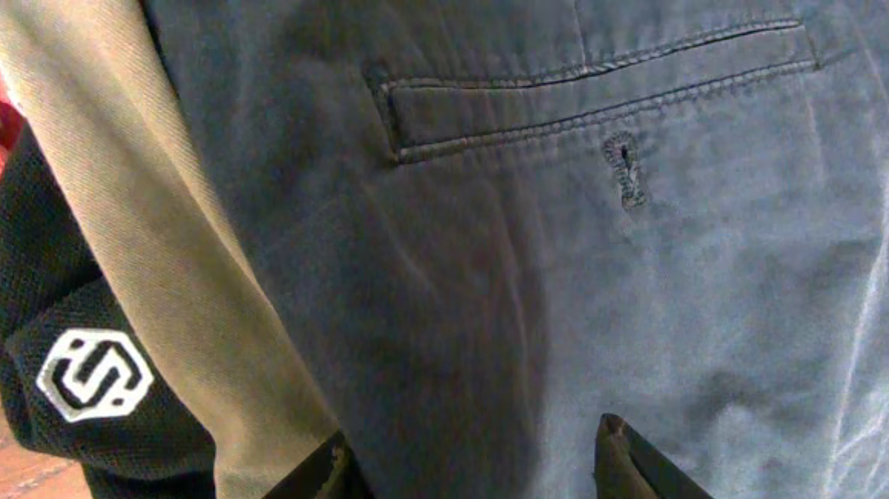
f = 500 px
To be in line with the white logo @ column 88, row 376, the fingertips should slide 7.5 cm to the left.
The off-center distance of the welt pocket @ column 594, row 92 from the gripper centerline is 2.8 cm to the right.
The side-to-side move that centers the gripper on the buttonhole @ column 625, row 171 is 3.6 cm to the right.
Lining up the fingers on the beige garment @ column 88, row 185 means moving them 7.0 cm to the left and 4.9 cm up.
Distance from the claw tips to the navy shorts @ column 579, row 277 is estimated at 5.2 cm.
The forward distance from the fingertips along the gripper's pointing direction to the buttonhole @ column 625, row 171 is 5.5 cm.
